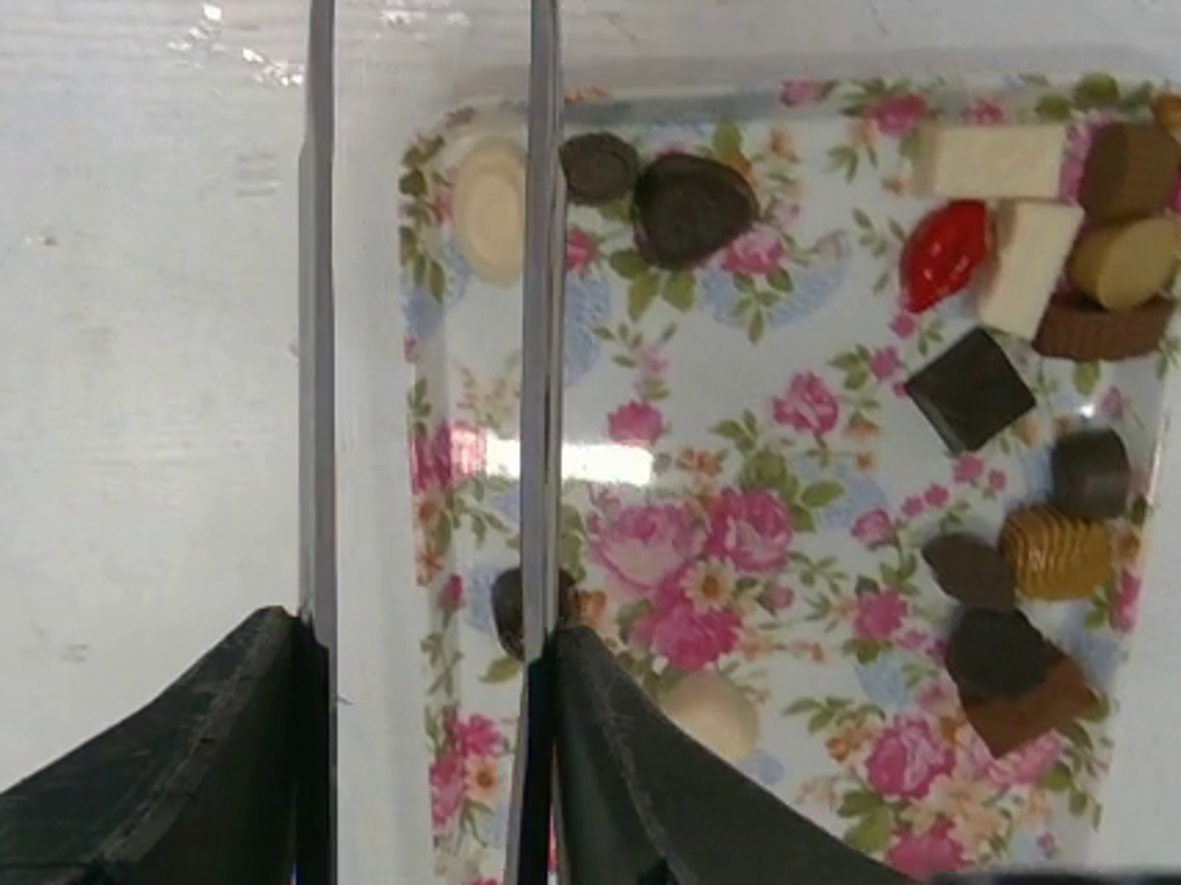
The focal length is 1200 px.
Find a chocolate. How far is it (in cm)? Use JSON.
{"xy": [969, 391], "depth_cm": 33.0}
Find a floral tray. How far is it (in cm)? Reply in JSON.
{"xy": [764, 479], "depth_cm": 35.6}
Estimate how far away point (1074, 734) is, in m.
0.380
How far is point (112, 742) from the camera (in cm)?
10.0
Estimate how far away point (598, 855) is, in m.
0.077
